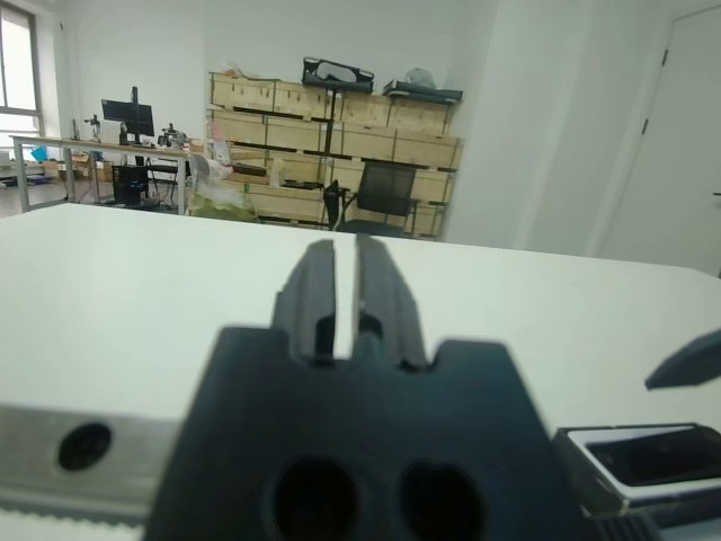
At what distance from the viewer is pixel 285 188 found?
3111mm

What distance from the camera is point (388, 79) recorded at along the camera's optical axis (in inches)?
119.28

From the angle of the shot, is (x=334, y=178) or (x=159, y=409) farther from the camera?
(x=334, y=178)

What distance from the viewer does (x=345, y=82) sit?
2.804 m

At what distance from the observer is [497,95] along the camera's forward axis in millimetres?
2403

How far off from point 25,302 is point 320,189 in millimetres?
2926

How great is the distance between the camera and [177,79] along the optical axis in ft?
11.545

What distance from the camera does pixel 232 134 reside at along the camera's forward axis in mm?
3028

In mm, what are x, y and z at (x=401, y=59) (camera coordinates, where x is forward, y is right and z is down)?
(2991, 521, -1929)

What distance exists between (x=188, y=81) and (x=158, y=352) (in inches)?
164.05

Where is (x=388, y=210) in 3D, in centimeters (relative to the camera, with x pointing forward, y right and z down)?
(266.8, 35.5, -50.4)

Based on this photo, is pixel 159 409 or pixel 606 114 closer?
pixel 159 409

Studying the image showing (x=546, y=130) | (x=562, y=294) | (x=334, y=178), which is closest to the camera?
(x=562, y=294)

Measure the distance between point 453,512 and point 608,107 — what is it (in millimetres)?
2926

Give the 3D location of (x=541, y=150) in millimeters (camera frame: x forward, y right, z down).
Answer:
(2379, 1418, -880)

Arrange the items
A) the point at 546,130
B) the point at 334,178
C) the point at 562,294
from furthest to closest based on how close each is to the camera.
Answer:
the point at 334,178
the point at 546,130
the point at 562,294

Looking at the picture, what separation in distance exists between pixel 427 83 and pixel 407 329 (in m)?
3.227

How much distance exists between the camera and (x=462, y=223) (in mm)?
2804

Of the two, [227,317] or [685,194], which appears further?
[685,194]

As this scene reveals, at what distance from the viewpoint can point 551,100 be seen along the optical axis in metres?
2.289

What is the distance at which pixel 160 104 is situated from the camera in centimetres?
361.0

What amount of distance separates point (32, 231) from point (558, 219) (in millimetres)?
2770

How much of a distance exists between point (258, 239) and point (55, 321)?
1.102 feet
